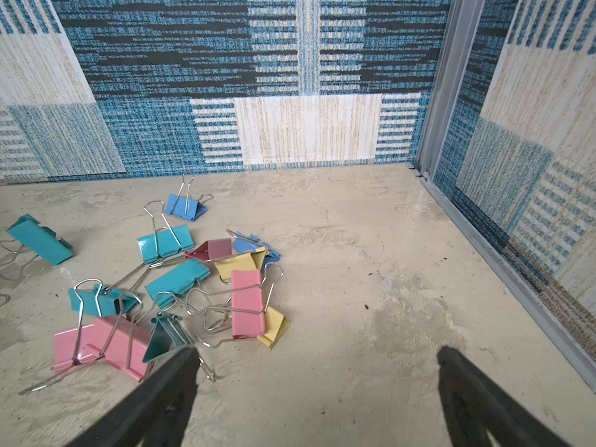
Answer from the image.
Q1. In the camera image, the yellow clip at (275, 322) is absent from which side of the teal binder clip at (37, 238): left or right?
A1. left

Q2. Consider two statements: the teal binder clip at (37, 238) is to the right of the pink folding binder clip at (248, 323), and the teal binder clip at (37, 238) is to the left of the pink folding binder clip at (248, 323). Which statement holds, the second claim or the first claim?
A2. the second claim

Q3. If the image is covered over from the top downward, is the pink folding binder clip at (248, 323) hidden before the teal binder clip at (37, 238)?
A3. no

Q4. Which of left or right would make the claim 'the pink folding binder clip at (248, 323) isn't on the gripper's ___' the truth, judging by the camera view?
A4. right

